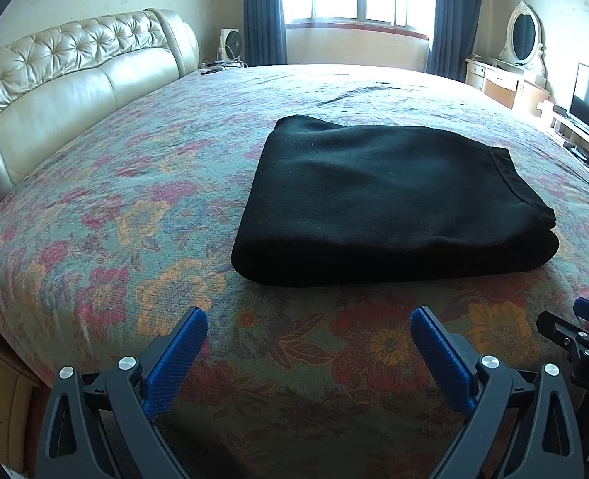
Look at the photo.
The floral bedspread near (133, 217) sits 24.0 cm from the camera.
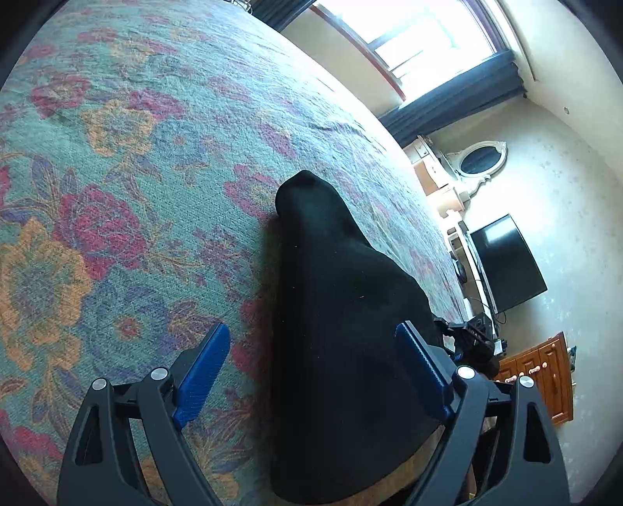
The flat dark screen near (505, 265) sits 157.0 cm from the camera.
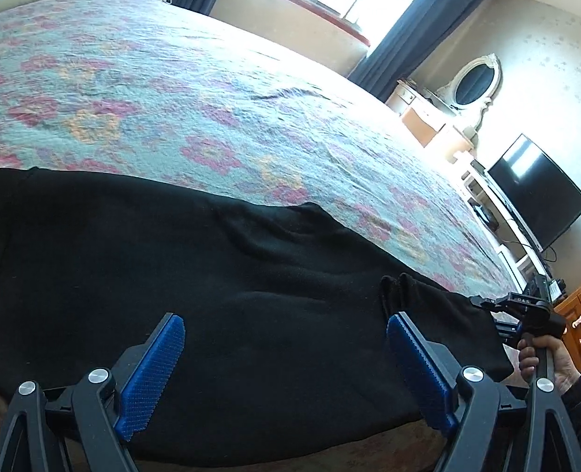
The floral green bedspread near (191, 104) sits 36.6 cm from the camera.
